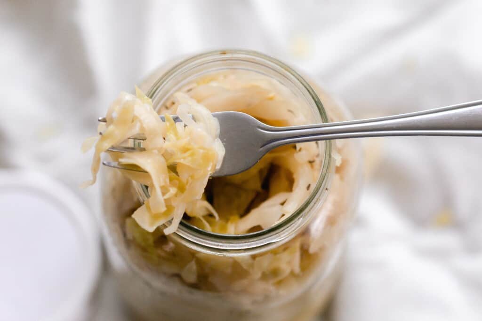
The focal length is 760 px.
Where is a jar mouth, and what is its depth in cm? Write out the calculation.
Position in the image: (317, 191)
Edge pixels: (235, 49), (259, 252)
Apparent size = √((259 - 235)² + (252 - 49)²) = 204 px
Actual size ≈ 8.1 cm
Depth = focal length · actual size / apparent size = 760 · 8.1 / 204 = 30.2 cm
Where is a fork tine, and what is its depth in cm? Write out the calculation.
Position in the image: (123, 166)
Edge pixels: (102, 162), (146, 172)
Apparent size = √((146 - 102)² + (172 - 162)²) = 45 px
Actual size ≈ 1.7 cm
Depth = focal length · actual size / apparent size = 760 · 1.7 / 45 = 28.7 cm
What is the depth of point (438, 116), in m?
0.294
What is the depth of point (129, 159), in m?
0.282
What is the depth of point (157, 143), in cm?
28.6
